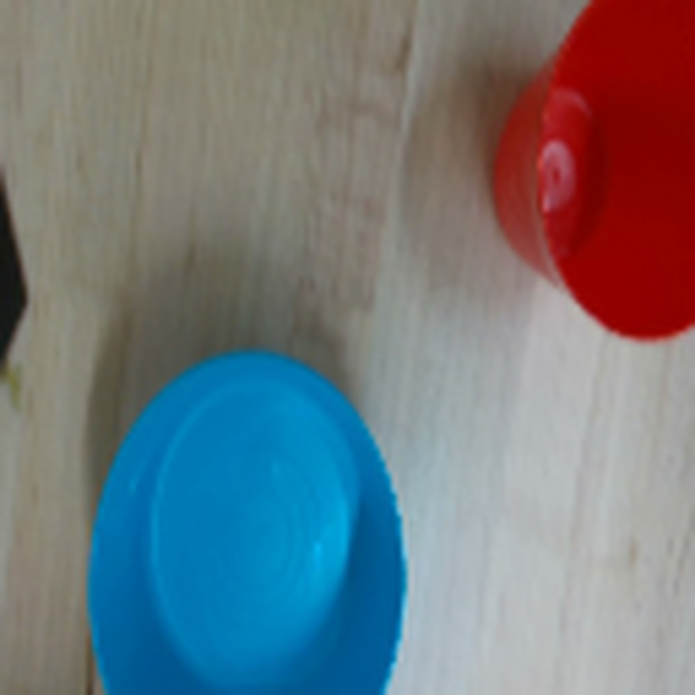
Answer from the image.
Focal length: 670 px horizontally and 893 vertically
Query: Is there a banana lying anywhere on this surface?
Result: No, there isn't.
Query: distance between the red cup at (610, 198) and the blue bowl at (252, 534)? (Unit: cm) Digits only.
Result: 18.5
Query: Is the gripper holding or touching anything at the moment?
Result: The gripper doesn't appear to be holding or touching anything.
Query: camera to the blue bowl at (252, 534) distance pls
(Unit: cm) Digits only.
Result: 28.8
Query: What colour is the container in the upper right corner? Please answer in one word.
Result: Red
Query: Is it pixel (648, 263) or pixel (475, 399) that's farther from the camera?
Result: pixel (475, 399)
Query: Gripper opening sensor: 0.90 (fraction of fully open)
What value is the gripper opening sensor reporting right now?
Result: The gripper opening sensor reads 0.90 of fully open.
